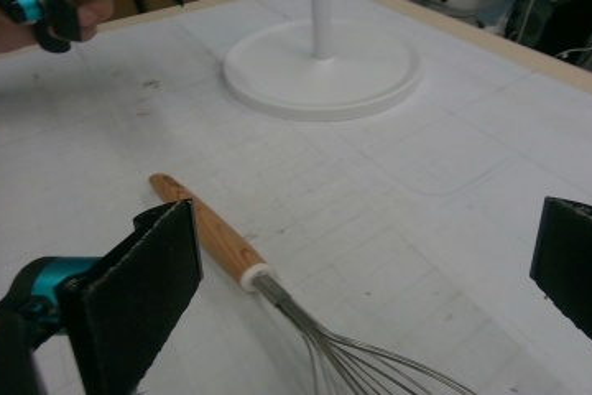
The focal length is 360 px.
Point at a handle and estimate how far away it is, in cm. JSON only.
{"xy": [235, 257], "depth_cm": 19.1}
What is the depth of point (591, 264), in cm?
7.4
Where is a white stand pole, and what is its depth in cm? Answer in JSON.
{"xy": [333, 78], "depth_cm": 35.1}
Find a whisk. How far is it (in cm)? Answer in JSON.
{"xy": [372, 371], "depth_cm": 17.2}
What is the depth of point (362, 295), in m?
0.200
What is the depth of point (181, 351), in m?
0.180
